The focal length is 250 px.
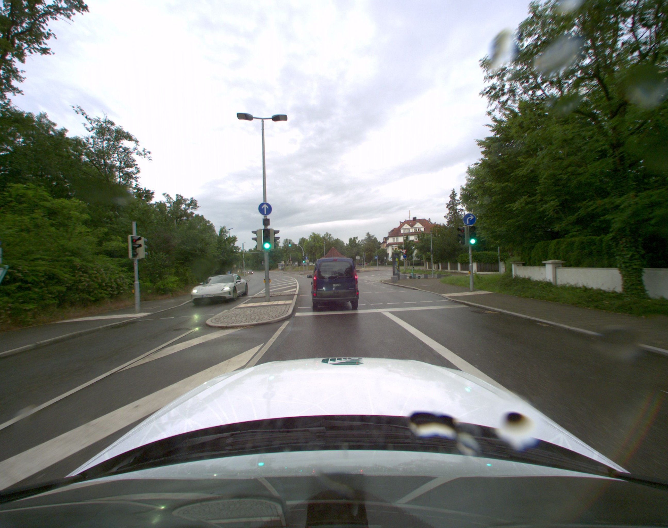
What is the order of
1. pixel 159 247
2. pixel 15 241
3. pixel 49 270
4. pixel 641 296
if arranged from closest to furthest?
pixel 641 296
pixel 15 241
pixel 49 270
pixel 159 247

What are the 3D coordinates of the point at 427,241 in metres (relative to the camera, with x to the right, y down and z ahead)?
(13.04, -3.04, 36.70)

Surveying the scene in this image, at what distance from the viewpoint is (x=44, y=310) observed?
9562 mm

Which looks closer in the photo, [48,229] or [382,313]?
[382,313]

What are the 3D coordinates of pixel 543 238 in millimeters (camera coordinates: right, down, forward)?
(9468, -1082, 11531)

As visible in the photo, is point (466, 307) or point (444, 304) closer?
point (466, 307)

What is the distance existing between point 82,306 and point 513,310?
1711 cm

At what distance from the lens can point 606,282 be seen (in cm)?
773

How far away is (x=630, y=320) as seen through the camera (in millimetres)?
5596

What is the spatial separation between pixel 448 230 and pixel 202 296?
34588mm

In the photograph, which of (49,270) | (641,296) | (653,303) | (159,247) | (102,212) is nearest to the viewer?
(653,303)

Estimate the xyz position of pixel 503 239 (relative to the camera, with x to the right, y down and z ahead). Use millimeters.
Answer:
(8274, -1112, 12517)

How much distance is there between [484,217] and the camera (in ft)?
43.6

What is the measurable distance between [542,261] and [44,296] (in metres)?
19.5

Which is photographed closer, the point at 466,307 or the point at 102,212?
the point at 466,307

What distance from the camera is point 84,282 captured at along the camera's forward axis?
10.9 metres

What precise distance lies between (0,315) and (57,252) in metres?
3.79

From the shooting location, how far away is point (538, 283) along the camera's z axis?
32.7 ft

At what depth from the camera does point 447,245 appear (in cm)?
3616

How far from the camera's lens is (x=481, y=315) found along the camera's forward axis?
7160 millimetres

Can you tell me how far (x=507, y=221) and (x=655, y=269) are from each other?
18.2 ft

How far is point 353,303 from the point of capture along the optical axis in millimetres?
8714

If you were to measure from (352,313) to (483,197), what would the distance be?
32.0 ft
